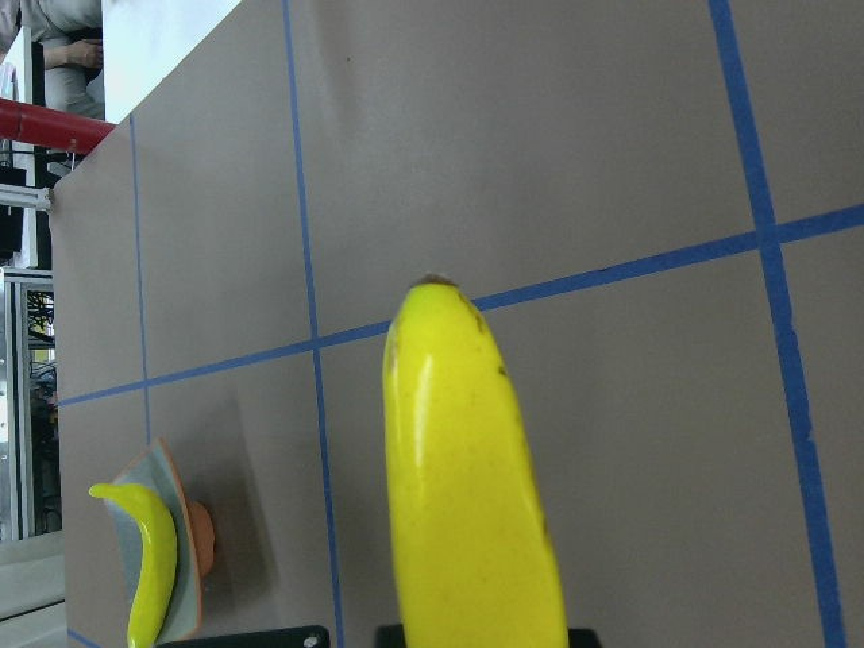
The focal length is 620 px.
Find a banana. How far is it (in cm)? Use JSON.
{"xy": [478, 583], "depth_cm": 13.7}
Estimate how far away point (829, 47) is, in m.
0.306
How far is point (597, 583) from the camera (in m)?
0.389
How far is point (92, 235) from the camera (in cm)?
102.5
